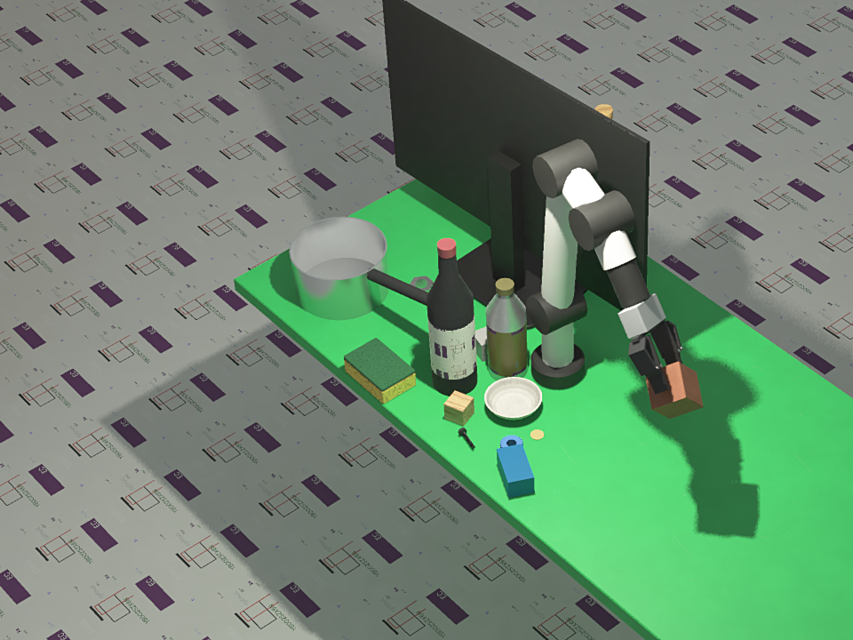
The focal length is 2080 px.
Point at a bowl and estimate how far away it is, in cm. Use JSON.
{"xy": [513, 397], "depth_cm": 344.6}
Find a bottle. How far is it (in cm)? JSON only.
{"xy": [451, 326], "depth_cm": 335.4}
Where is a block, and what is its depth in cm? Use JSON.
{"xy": [515, 470], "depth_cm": 328.2}
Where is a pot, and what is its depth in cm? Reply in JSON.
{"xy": [344, 268], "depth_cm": 370.9}
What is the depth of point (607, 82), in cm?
523.2
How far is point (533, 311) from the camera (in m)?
3.388
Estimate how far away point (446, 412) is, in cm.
340.9
